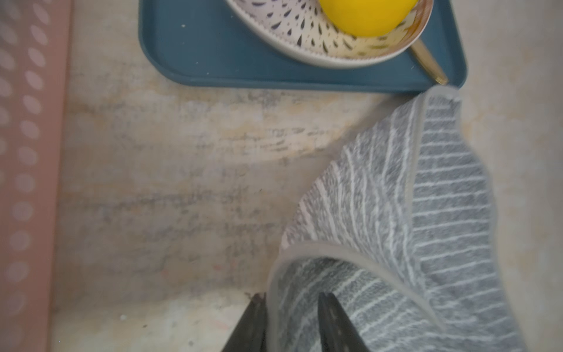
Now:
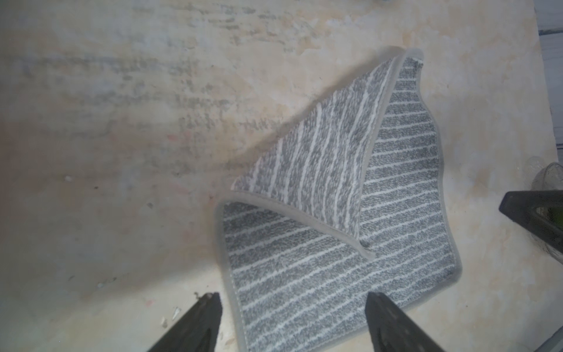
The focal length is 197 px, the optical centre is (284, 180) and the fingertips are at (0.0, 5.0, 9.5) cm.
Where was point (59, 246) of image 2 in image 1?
out of view
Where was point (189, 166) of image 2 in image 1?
[231, 298]
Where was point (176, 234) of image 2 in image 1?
out of view
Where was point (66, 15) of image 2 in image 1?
[143, 161]
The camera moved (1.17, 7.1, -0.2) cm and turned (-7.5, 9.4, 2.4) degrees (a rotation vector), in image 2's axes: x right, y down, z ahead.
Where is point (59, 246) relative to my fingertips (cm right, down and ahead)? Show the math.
In image 1: out of view, so can't triangulate
Depth ≈ 11.4 cm
Right of the camera ≈ -13.1 cm
Down from the camera ≈ 3.5 cm
From the fingertips = (right, down, depth) − fingertips = (-13.1, 3.5, 11.4) − (0.0, 5.0, 9.5) = (-13.1, -1.5, 1.9) cm
Would the fingertips close on that exact spot? no
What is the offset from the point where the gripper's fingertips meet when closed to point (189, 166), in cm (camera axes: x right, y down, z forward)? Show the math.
In image 1: (231, 298)
Lens distortion: small
Without the rotation = (231, 298) rotated by (7.5, -9.4, -2.4) degrees = (204, 273)
Shift in y = 273 − 166 = 107 px
Pixels from centre = 273 − 180 = 93 px
Depth = (focal length × move down − pixels from centre × move ahead) ÷ shift = (197 × 7.1 − 93 × (-0.2)) ÷ 107 = (1398.7 − (-18.6)) ÷ 107 = 1417.3 ÷ 107 = 13.2 cm
Right of the camera = (x − centre x) × depth ÷ focal length = (189 − 284) × 13.2 ÷ 197 = -6.4 cm
Down from the camera = (y − centre y) × depth ÷ focal length = (166 − 180) × 13.2 ÷ 197 = -0.9 cm
From the fingertips = (right, down, depth) − fingertips = (-6.4, -0.9, 13.2) − (0.0, 5.0, 9.5) = (-6.4, -5.9, 3.7) cm
Would the fingertips close on that exact spot? no
